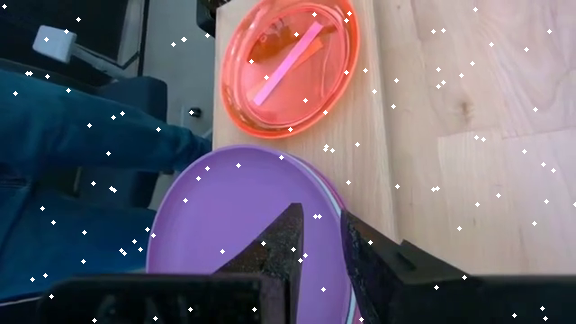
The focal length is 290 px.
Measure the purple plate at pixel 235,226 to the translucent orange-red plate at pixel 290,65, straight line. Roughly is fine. 0.17 m
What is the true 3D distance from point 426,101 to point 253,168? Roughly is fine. 0.17 m
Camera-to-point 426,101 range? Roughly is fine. 0.26 m
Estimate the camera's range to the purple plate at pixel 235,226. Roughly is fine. 0.27 m
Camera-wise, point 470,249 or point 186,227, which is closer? point 470,249
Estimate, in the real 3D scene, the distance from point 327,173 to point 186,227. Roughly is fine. 0.14 m
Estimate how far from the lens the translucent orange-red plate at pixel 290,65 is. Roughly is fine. 0.29 m
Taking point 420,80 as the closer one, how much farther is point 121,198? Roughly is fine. 0.58 m
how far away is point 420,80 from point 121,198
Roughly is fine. 0.86 m
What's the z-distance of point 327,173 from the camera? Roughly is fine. 0.26 m
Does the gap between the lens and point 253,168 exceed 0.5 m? no
